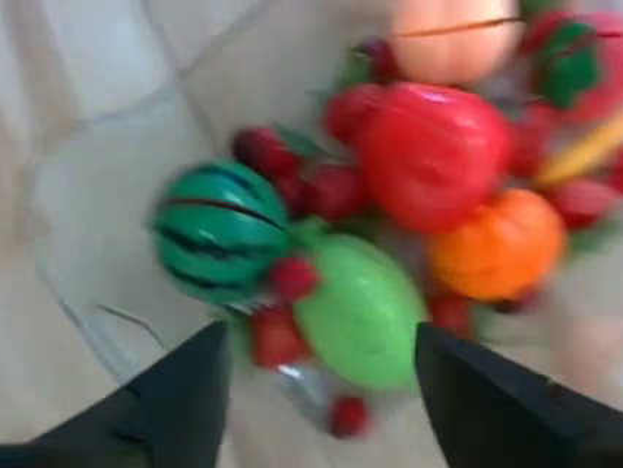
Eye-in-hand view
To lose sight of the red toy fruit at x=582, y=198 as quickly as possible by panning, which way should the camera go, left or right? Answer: left
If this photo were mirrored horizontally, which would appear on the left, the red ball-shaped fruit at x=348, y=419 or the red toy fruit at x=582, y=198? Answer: the red toy fruit
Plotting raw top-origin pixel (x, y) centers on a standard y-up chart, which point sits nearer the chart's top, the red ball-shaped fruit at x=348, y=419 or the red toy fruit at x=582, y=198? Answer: the red ball-shaped fruit
